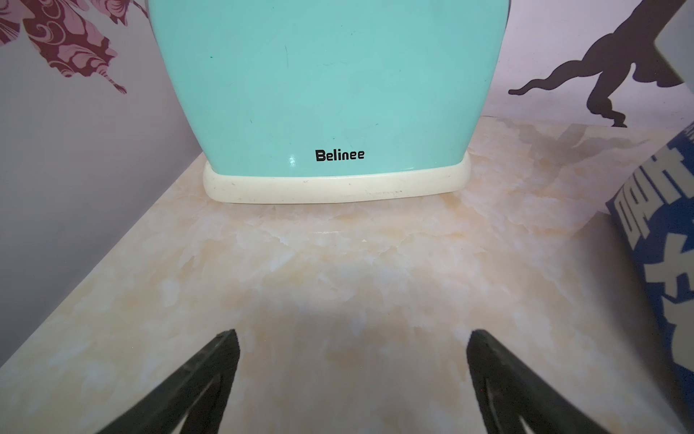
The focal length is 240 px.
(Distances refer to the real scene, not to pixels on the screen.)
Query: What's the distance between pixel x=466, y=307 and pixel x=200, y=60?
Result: 245 mm.
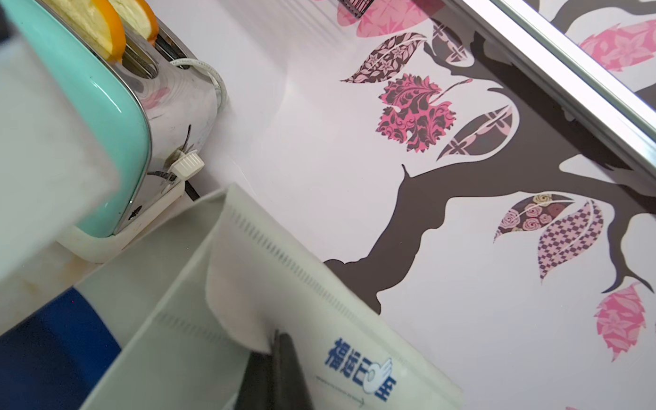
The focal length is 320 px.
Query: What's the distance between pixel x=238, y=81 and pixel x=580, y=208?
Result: 422 mm.
